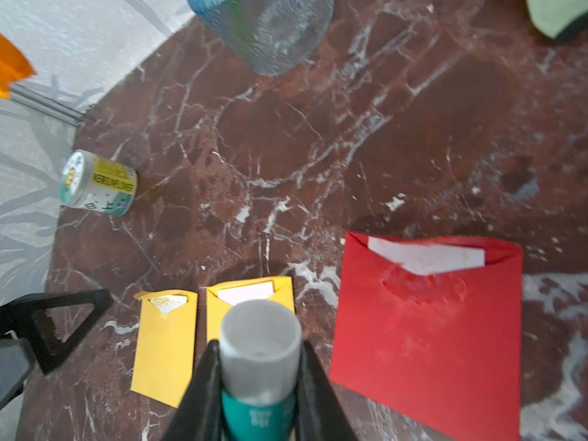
Wider than 0.9 centimeters? I mean the white cap.
Answer:
Yep.
Distance of the white cap @ <262, 332> relative to the red envelope @ <428, 341>? Give it in centimeters.
Answer:
17.0 centimeters.
Quick one: depth of the red envelope? Give it in centimeters.
Answer:
19.1 centimeters.
